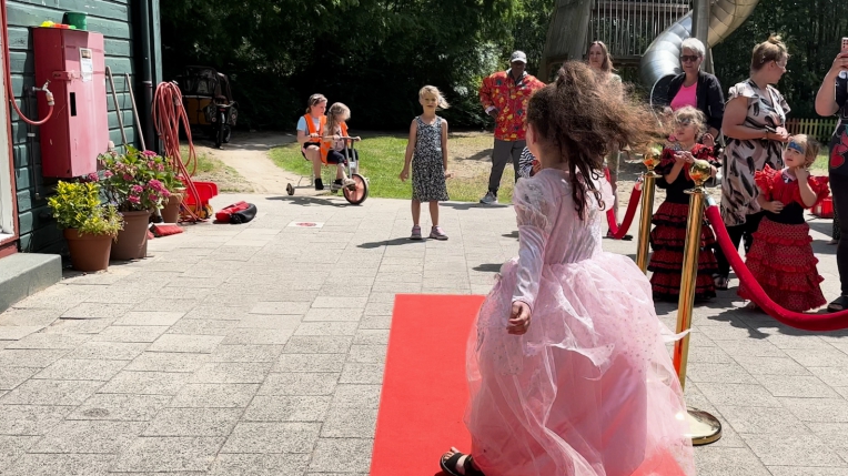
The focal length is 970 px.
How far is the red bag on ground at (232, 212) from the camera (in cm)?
1089.8
